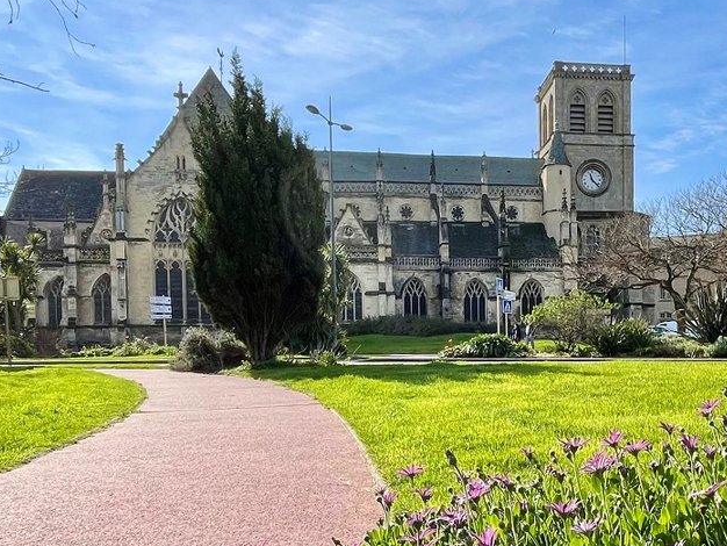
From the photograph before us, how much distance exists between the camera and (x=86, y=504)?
183 inches

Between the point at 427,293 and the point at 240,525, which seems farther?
the point at 427,293

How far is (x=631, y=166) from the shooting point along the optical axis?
6139 cm

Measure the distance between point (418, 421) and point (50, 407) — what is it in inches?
239

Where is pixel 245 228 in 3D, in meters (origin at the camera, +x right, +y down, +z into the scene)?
(-3.42, -1.29, 18.48)

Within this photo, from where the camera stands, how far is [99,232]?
44454 millimetres

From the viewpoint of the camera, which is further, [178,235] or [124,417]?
[178,235]

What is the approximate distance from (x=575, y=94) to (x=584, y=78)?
198 centimetres

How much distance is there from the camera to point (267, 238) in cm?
1845

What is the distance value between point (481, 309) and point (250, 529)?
1739 inches

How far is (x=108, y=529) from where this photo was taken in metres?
4.06

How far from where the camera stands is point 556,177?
54441 mm

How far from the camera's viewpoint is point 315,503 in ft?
14.7

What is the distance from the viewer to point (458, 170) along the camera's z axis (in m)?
59.9

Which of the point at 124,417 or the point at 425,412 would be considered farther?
the point at 124,417

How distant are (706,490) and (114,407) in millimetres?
9521

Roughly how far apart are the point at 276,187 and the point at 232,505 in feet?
49.3

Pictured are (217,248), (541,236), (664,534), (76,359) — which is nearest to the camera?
(664,534)

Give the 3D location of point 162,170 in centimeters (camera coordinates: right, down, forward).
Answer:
(-1303, -664, 4137)

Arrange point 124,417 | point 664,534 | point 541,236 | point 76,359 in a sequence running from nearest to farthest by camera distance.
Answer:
point 664,534 < point 124,417 < point 76,359 < point 541,236

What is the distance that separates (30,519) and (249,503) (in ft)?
4.81

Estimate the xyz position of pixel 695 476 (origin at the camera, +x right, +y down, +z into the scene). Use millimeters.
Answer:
(1501, 923, 2849)

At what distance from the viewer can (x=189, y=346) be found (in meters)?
20.0
